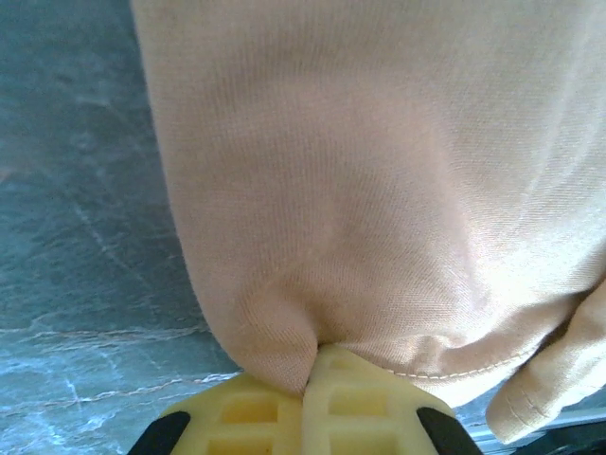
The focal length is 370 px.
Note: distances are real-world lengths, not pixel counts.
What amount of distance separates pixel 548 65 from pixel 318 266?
4.7 centimetres

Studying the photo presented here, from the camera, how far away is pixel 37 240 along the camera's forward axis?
55mm

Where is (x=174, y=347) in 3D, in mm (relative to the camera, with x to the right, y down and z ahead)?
(-28, 26, 83)

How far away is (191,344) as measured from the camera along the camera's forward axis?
84mm

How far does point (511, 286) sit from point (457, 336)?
18 mm

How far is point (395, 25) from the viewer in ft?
0.148

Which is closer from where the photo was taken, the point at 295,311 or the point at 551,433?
the point at 295,311

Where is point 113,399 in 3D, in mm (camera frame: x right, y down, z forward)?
(-47, 43, 93)

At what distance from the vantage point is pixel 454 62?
50 mm

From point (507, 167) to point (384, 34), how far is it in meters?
0.034

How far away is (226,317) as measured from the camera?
0.069 metres

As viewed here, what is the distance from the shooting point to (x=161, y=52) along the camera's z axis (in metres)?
0.042

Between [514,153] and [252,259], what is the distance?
4.8cm

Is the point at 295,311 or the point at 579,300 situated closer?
the point at 295,311

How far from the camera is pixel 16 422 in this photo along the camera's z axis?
91 millimetres

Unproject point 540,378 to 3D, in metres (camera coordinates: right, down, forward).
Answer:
(0.076, 0.047, 0.116)

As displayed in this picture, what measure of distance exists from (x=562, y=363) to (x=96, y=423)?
0.137m

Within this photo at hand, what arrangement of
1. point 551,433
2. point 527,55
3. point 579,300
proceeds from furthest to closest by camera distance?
point 551,433 → point 579,300 → point 527,55

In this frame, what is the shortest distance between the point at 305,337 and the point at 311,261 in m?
0.017

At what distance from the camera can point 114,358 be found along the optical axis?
8.1 centimetres

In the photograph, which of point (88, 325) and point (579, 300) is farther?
point (579, 300)

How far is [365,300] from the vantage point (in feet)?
0.251

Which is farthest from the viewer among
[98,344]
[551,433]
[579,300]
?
[551,433]
